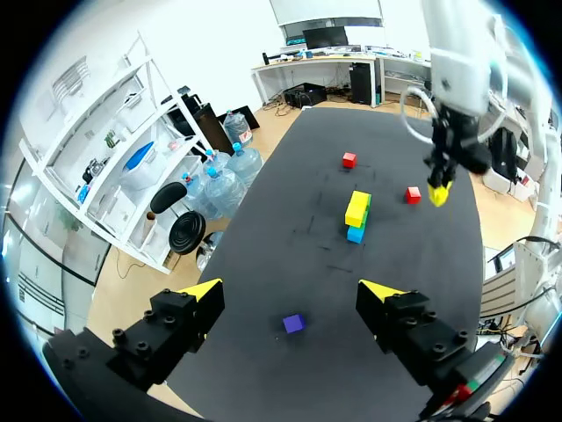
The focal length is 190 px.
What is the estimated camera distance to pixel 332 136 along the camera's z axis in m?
0.59

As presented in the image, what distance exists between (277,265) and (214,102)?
229.3 cm

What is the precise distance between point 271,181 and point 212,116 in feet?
4.96

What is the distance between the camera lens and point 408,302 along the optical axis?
0.07m

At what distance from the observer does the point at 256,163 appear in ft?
4.39

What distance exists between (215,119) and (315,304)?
188.4 centimetres

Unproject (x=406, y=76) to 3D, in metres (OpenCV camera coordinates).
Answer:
(1.587, -1.886, 1.591)

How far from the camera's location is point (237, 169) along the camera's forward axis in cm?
130.2

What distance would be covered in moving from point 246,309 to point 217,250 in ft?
0.58

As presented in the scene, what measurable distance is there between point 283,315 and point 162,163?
135.9cm

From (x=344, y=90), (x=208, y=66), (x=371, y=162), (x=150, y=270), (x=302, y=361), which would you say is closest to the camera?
(x=302, y=361)

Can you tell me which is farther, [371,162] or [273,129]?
[273,129]

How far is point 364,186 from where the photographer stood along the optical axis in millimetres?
449

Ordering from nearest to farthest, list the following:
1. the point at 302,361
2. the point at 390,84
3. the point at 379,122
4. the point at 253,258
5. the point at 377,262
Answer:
the point at 302,361 < the point at 377,262 < the point at 253,258 < the point at 379,122 < the point at 390,84

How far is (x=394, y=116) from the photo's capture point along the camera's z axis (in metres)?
0.60

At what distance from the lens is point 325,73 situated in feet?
7.69

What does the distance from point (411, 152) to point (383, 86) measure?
2.13 metres

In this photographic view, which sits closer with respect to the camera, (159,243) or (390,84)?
(159,243)

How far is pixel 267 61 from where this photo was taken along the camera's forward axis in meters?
1.91

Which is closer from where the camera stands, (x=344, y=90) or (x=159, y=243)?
(x=159, y=243)

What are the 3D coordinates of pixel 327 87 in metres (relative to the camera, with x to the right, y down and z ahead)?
(0.630, -2.126, 2.512)

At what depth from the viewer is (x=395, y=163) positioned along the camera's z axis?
468 mm

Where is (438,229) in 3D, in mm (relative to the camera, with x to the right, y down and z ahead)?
(351, 35, 330)
